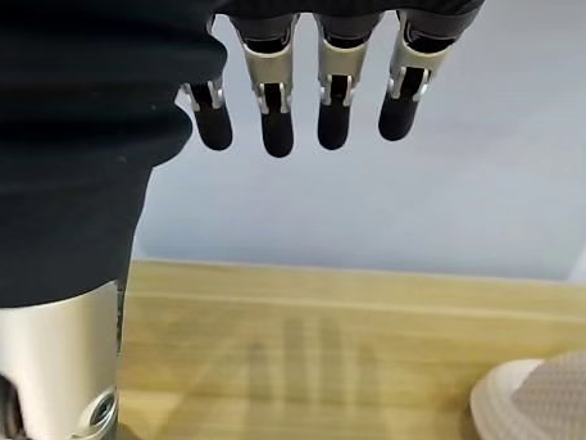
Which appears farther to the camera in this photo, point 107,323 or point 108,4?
point 107,323

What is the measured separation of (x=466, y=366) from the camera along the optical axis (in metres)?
0.105

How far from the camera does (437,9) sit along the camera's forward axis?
8.7cm

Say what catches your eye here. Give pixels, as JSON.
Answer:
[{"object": "wooden shelf", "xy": [307, 373]}]

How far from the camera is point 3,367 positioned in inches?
2.71

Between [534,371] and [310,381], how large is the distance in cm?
5.5

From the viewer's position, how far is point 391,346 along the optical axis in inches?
4.69

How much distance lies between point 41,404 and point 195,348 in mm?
76

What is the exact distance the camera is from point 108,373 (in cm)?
8.1

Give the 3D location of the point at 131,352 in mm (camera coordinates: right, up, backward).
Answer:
(-57, -47, -148)

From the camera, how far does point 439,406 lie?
3.97 inches

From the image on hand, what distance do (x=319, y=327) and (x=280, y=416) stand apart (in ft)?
0.108

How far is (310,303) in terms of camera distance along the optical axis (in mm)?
148

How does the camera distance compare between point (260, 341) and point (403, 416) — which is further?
point (260, 341)

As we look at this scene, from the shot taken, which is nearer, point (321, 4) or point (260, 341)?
point (321, 4)

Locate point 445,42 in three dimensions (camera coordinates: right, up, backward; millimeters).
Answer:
(44, 51, -115)

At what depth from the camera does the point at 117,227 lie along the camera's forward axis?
66 millimetres

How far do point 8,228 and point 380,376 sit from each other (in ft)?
0.308
